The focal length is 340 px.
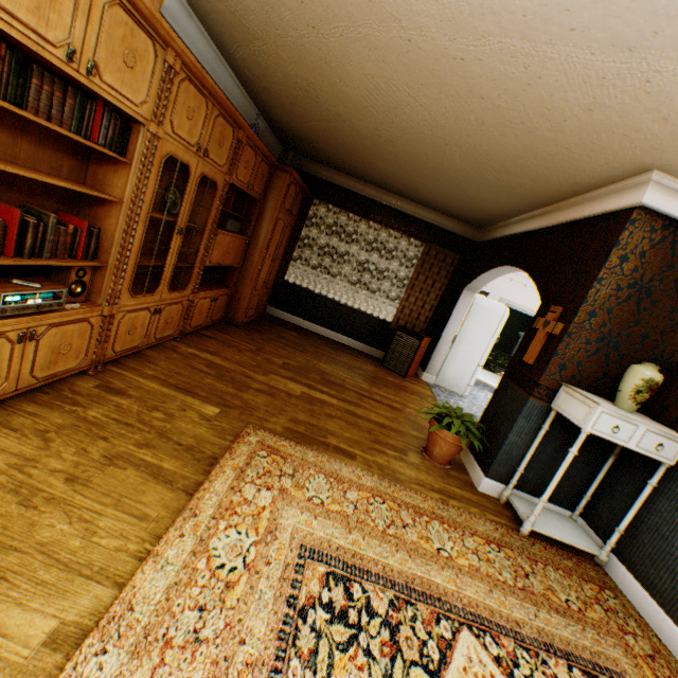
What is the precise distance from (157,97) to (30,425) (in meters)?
2.33

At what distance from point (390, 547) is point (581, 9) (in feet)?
10.5

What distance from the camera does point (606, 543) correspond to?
299cm

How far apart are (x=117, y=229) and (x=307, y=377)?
2822mm

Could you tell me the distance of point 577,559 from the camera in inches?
117

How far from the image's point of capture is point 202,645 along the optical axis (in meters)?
1.35

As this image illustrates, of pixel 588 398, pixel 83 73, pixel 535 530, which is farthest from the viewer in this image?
pixel 535 530

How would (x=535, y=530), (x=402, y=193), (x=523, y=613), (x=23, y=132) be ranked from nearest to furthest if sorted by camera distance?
1. (x=23, y=132)
2. (x=523, y=613)
3. (x=535, y=530)
4. (x=402, y=193)

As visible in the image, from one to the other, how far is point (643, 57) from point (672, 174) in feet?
4.34

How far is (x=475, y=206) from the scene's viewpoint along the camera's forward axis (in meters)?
5.37

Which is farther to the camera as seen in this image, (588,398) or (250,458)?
(588,398)

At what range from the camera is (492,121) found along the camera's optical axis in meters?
2.92

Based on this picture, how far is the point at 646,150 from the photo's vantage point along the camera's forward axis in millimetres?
2510

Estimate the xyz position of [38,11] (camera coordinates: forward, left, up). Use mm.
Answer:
(1529, 1355, 1479)

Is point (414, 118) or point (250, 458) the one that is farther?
point (414, 118)

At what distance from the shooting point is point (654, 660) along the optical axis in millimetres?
2207

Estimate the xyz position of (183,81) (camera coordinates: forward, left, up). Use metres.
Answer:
(2.55, 1.17, 1.94)

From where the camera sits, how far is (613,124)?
7.80ft

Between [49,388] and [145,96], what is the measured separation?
2163 millimetres

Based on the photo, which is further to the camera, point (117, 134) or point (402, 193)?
point (402, 193)

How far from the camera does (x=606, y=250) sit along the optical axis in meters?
3.05

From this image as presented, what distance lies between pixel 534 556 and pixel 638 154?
3260 mm

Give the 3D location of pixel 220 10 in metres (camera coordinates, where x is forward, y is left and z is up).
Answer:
(2.91, 1.01, 2.83)
